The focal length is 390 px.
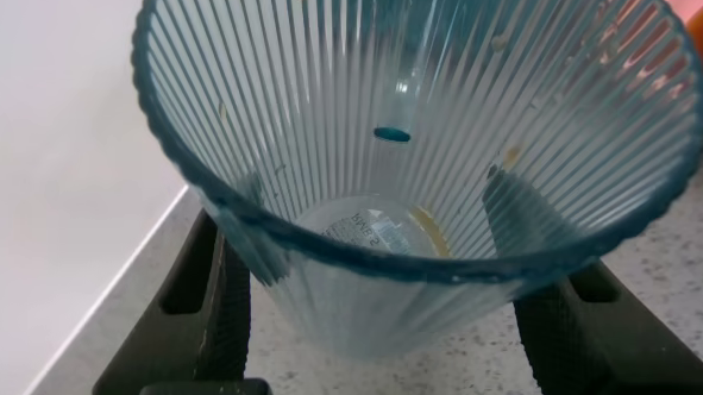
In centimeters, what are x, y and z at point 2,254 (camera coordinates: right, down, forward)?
(-31.6, 5.1, 33.7)

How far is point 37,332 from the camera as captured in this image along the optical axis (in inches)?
16.19

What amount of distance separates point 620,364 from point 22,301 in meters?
0.50

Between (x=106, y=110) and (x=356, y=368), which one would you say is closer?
(x=356, y=368)

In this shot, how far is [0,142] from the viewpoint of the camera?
0.29 meters

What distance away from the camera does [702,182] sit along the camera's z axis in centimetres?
22.2

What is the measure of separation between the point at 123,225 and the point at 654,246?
17.86 inches

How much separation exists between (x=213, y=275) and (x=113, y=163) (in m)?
0.34

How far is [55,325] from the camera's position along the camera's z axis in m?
0.42

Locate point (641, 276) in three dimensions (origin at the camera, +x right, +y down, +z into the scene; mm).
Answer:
(168, 46, 223)

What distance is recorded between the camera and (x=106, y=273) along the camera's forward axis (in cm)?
42.3

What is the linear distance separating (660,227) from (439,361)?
0.513 feet

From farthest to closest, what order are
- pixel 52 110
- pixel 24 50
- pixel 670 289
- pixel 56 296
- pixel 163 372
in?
pixel 56 296, pixel 52 110, pixel 24 50, pixel 670 289, pixel 163 372

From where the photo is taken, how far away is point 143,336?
7.0 cm

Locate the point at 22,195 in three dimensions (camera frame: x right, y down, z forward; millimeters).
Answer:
(-282, -2, 319)

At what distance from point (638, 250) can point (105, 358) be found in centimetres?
50.0

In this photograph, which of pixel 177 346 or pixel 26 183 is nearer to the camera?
pixel 177 346

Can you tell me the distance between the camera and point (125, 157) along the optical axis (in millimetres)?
358

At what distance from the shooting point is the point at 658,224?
0.23 metres

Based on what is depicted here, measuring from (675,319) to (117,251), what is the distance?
1.576 feet

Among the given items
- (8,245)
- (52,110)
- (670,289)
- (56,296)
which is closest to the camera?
(670,289)

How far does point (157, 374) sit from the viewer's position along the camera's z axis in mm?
64

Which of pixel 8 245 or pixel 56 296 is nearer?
pixel 8 245
